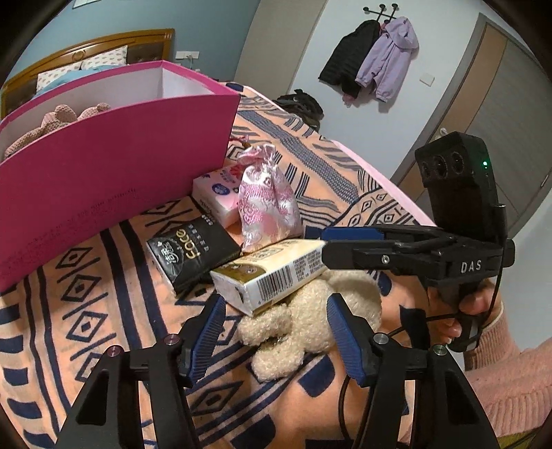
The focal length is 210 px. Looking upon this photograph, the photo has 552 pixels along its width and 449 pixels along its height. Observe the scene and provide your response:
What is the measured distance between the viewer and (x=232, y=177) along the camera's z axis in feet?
0.651

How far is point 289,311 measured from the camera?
131 millimetres

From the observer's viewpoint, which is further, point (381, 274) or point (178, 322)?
point (381, 274)

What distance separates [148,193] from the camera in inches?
6.28

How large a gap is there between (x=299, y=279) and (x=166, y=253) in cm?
9.5

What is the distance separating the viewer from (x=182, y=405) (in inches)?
1.80

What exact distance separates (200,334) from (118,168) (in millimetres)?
133

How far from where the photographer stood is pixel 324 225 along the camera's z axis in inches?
9.42

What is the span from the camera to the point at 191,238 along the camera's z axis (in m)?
0.152

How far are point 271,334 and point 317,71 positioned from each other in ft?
6.045

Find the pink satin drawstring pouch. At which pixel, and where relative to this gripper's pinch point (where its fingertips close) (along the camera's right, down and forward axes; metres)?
(267, 204), offset (-0.008, -0.066, 0.035)

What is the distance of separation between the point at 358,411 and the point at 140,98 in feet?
1.583

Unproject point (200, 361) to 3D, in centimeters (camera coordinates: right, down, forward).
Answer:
(-3.1, 4.7, 7.2)

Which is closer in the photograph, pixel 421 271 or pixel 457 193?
pixel 421 271

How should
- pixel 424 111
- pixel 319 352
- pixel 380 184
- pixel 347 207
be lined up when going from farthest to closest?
pixel 424 111 → pixel 380 184 → pixel 347 207 → pixel 319 352

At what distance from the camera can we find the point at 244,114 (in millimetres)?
373

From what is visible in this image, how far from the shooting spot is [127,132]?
4.09 inches

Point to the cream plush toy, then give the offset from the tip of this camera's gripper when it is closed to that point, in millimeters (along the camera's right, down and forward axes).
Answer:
[304,321], offset (17, 14, -2)

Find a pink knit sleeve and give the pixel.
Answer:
[510, 380]

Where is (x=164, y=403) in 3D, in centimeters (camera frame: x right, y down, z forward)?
(-3.3, 4.7, 4.3)
